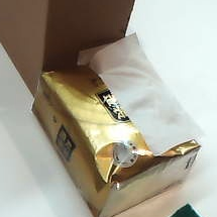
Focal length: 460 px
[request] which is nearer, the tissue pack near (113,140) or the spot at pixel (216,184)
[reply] The tissue pack near (113,140).
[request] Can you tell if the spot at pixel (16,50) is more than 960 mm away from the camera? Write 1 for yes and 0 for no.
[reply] 0
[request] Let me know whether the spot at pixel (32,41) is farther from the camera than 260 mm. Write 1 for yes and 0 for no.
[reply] 1
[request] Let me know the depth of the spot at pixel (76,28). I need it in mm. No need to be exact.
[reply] Roughly 421 mm.
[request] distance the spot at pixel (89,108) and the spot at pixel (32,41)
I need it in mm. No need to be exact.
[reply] Roughly 89 mm.
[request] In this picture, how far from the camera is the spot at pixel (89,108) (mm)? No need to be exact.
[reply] I'd say 410 mm.
